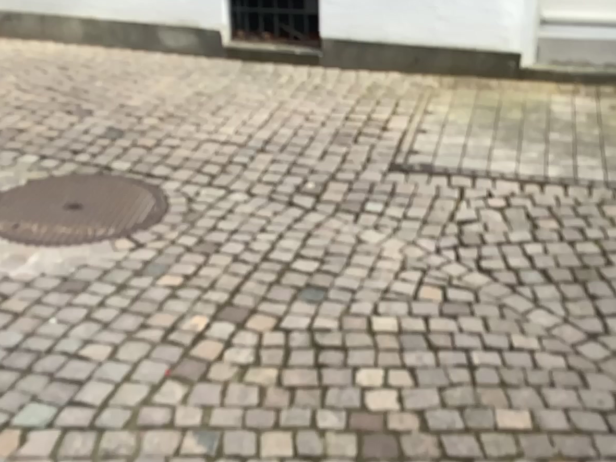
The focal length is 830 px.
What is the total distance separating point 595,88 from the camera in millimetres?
4480

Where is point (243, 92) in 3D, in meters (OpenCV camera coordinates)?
(-0.36, -0.78, 4.63)

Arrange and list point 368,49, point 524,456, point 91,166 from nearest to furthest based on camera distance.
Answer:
1. point 524,456
2. point 91,166
3. point 368,49

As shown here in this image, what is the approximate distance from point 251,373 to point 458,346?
641 millimetres

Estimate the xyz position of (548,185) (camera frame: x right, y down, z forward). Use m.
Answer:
(1.05, -0.20, 3.57)

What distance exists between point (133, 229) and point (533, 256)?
1.54 m

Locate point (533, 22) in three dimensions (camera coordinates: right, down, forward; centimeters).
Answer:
(127, -118, 457)

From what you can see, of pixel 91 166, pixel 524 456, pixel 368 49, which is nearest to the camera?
pixel 524 456

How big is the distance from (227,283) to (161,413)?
2.34 ft

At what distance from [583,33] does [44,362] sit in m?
3.48

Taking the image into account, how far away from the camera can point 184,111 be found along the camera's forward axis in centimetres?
441

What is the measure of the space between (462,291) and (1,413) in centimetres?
149

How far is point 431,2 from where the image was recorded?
468 centimetres

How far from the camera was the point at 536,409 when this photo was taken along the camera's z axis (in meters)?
2.27

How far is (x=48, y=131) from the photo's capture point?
4197 mm

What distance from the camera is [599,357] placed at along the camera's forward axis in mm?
2495

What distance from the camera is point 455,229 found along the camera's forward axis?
3.27 meters

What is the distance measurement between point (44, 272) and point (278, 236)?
2.83 feet

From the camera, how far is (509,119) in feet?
13.7

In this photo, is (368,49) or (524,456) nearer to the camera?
(524,456)

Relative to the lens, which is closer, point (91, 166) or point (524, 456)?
point (524, 456)

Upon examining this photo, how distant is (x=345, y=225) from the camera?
10.9ft
